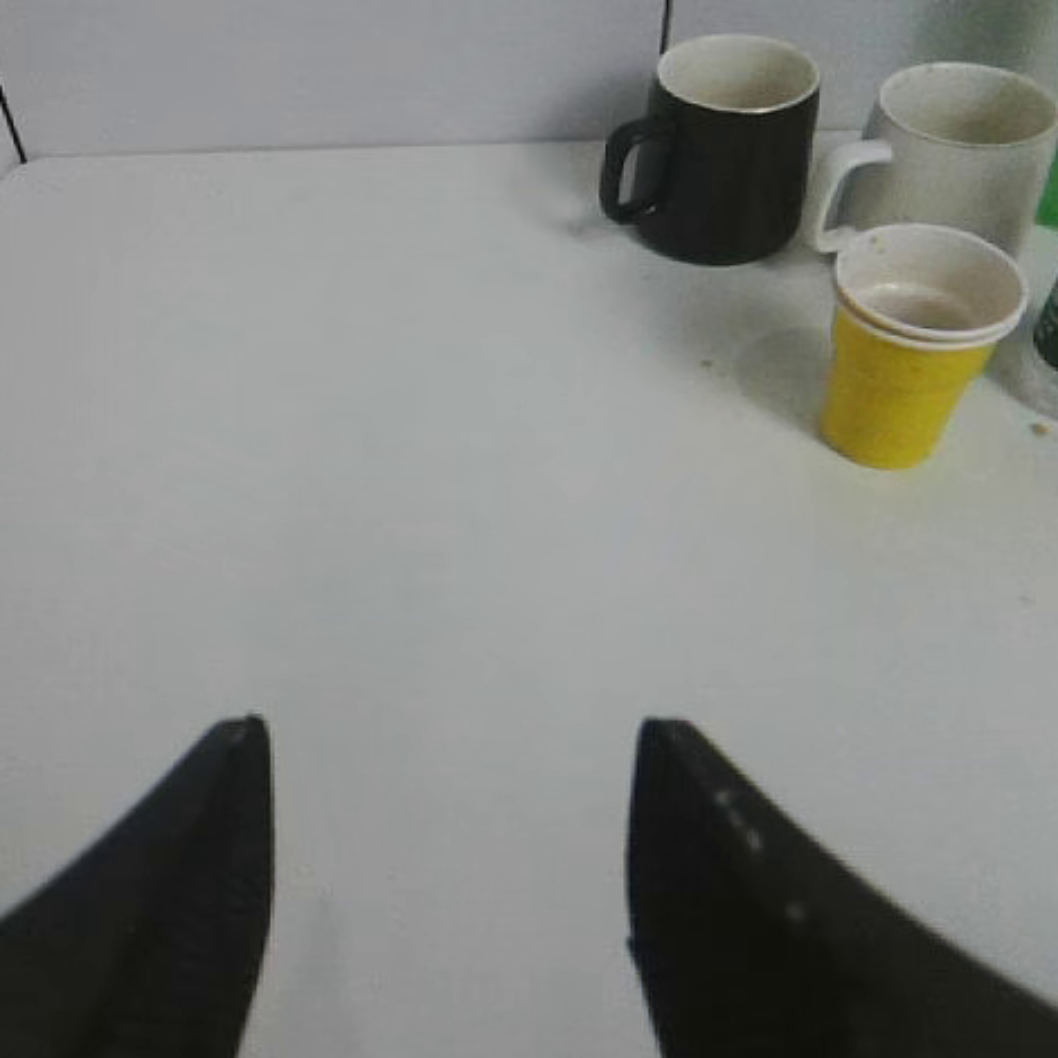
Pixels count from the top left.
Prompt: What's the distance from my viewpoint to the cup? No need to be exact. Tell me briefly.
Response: The depth is 426 mm.

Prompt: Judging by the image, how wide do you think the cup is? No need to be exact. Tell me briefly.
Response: I'd say 66 mm.

